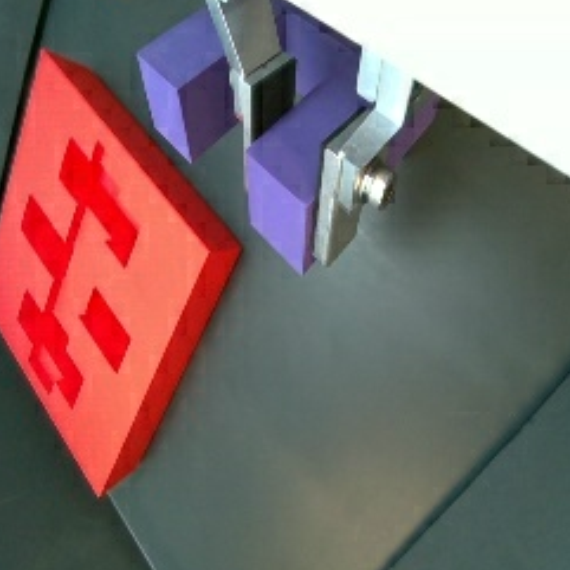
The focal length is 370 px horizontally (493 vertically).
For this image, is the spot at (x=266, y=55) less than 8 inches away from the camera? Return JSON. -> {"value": true}
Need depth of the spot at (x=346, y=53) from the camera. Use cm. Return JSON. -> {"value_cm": 17.7}
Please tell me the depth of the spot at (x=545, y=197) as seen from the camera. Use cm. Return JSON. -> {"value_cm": 23.4}
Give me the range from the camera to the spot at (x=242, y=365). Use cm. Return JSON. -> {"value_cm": 33.6}
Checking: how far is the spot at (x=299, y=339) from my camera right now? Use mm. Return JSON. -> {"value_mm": 311}
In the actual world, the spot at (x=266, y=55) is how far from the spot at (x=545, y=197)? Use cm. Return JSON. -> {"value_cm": 19.5}
